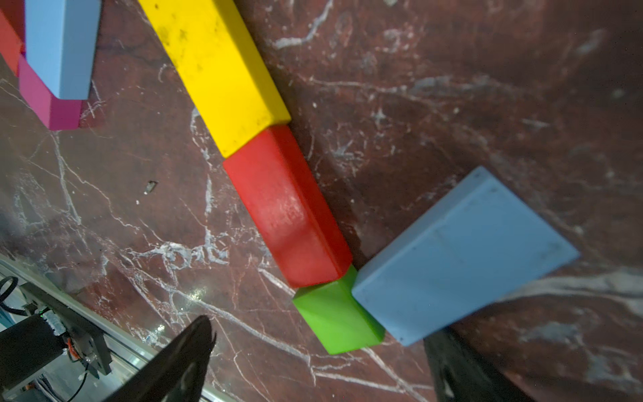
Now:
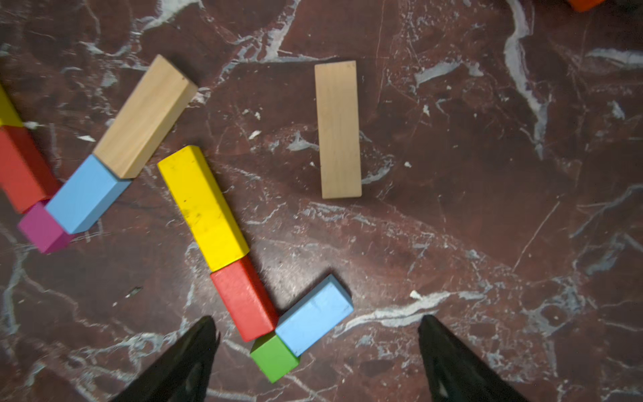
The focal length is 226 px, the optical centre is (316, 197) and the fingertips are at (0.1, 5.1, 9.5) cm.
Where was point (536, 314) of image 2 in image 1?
out of view
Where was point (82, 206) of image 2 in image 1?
[52, 48]
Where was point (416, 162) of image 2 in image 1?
out of view
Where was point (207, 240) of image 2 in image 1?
[205, 92]
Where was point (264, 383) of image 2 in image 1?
[318, 345]
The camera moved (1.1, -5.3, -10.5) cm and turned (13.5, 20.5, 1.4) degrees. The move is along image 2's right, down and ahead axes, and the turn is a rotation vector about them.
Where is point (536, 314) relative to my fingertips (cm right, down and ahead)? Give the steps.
Match in image 1: out of view, so can't triangulate
Depth by eye ≈ 18.6 cm
Right of the camera ≈ 18.2 cm
Down from the camera ≈ 9.0 cm
From the fingertips = (right, down, depth) - fingertips = (18.2, 9.0, 18.6) - (0.1, 5.1, 9.5) = (18.1, 3.9, 9.1) cm
Between the fingers? no
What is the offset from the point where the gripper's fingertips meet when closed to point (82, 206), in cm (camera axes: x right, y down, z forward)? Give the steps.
Match in image 1: (52, 48)
Lens distortion: small
With the camera's turn undone = (52, 48) rotated by (-13.5, -20.5, -1.4) degrees = (-200, 48)
Disparity in x = -200 - 82 = -282 px
Pixels from centre = -200 - 316 = -516 px
Depth = (focal length · move right - pixels from centre · move ahead) / disparity = (226 · 1.1 - (-516) · (-10.5)) / (-282) = (248.6 - 5418) / (-282) = -5169.4 / (-282) = 18.3 cm
Right of the camera = (x - centre x) · depth / focal length = (82 - 316) · 18.3 / 226 = -18.9 cm
Down from the camera = (y - centre y) · depth / focal length = (206 - 197) · 18.3 / 226 = 0.7 cm
From the fingertips = (right, down, depth) - fingertips = (-18.9, 0.7, 18.3) - (0.1, 5.1, 9.5) = (-19.0, -4.4, 8.8) cm
Between the fingers? no
